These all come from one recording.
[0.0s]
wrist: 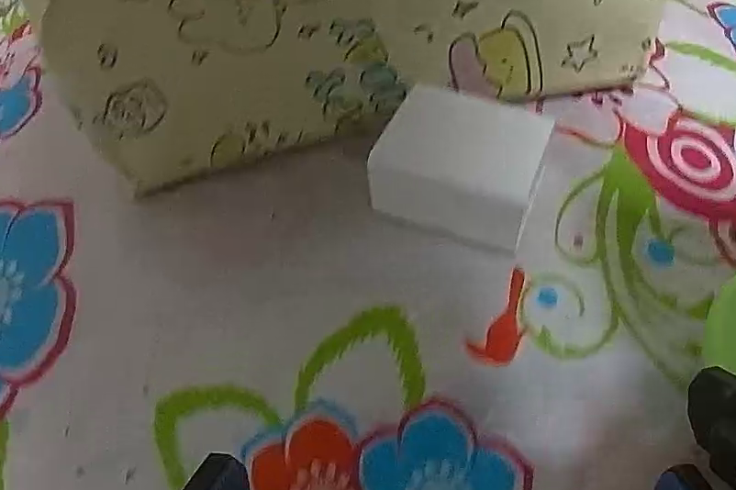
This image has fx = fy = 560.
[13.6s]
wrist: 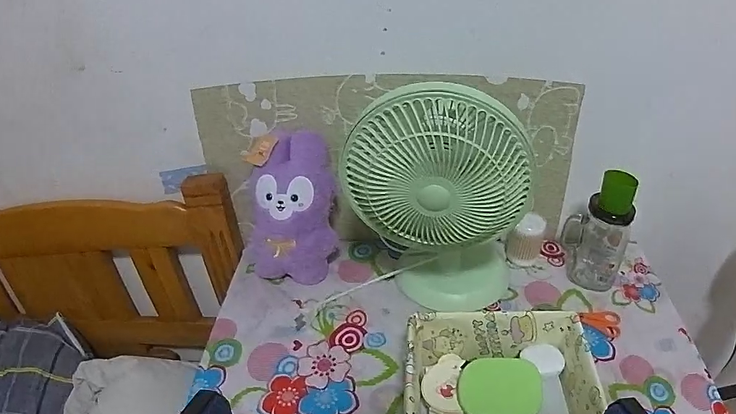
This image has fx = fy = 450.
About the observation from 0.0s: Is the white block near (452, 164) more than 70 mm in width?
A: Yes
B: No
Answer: B
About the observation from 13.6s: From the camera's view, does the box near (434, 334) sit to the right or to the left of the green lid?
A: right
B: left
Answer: B
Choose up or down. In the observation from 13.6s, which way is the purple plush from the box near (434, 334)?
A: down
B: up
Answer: B
